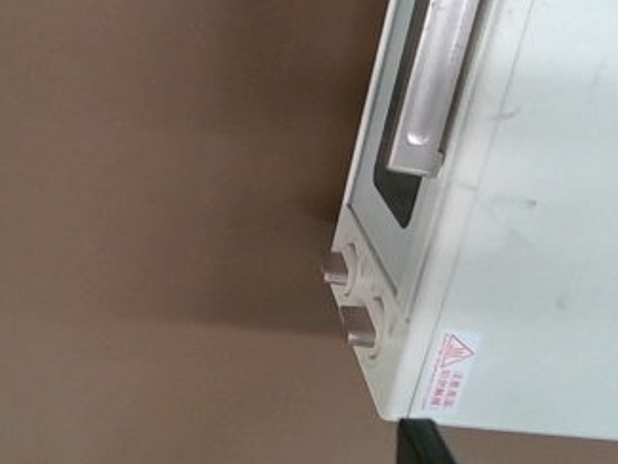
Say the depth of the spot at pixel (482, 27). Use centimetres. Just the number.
34.2
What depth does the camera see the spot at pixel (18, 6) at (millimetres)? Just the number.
477
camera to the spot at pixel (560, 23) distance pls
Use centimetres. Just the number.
33.7
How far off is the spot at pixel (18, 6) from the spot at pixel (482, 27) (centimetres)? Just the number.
31.6
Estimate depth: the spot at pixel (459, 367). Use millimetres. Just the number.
413
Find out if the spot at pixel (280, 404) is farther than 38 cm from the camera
yes
